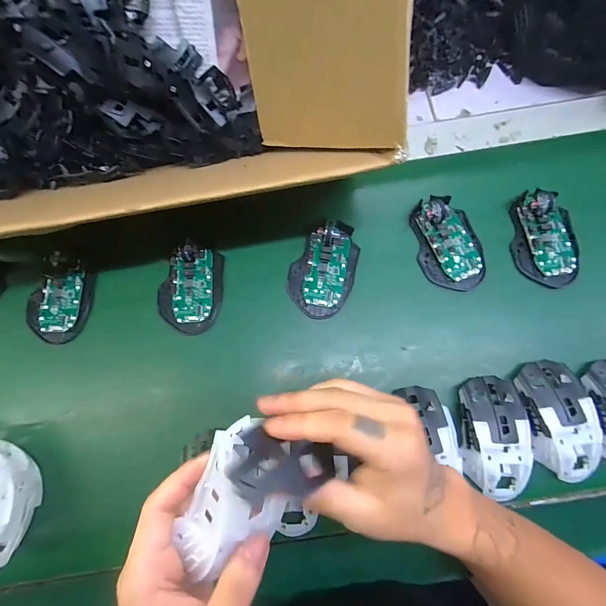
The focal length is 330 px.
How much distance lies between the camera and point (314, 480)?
19.2 centimetres

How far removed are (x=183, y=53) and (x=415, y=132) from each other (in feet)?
0.93

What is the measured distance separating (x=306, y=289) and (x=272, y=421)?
197mm

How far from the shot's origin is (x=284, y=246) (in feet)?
1.33

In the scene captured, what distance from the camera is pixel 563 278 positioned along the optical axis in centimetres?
37.6

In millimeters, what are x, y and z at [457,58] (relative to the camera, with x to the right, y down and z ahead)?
(205, -326, 441)

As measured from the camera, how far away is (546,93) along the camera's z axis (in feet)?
1.44

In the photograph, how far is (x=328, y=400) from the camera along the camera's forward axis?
208 millimetres

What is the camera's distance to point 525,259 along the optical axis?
38.3 centimetres

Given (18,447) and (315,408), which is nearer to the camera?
(315,408)

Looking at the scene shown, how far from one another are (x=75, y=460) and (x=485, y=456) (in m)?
0.42

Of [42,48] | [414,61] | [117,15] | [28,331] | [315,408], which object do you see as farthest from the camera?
[414,61]

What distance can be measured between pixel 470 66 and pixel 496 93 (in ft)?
0.17

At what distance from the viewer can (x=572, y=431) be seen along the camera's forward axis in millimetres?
314

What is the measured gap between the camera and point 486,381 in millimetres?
340

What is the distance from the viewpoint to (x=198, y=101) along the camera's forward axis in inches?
14.22

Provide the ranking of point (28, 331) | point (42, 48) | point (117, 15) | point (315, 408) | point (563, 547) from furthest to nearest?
point (28, 331), point (117, 15), point (42, 48), point (563, 547), point (315, 408)

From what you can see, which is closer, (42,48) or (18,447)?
(42,48)

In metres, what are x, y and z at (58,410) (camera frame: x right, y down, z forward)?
(-0.267, 0.118, 0.362)

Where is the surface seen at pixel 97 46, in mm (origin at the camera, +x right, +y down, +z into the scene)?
(-200, -250, 323)

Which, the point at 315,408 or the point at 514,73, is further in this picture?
the point at 514,73

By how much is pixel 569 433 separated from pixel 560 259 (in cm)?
19.0

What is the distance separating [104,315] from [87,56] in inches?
10.40
